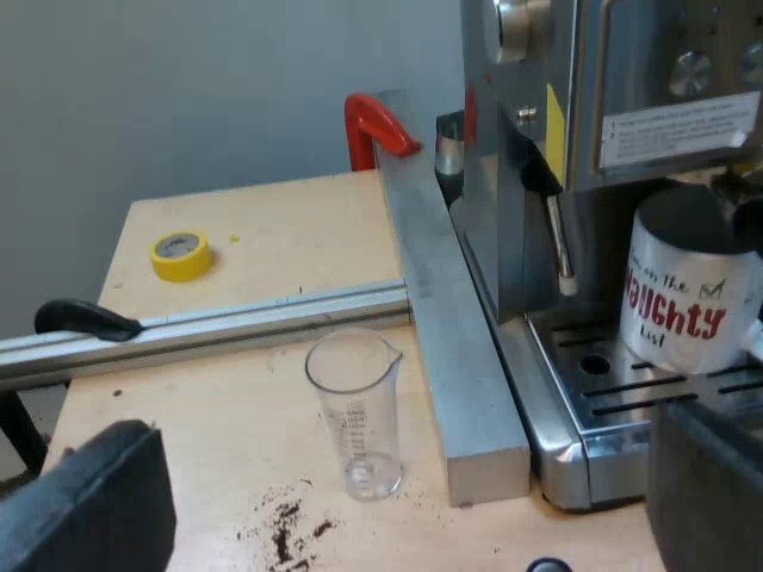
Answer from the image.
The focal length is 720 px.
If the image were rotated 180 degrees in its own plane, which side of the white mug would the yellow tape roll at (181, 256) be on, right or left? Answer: Right.
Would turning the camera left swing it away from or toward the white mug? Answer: Away from.
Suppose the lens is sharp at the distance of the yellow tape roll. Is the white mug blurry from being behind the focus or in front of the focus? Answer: In front of the focus.
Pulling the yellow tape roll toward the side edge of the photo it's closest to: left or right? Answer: Left.
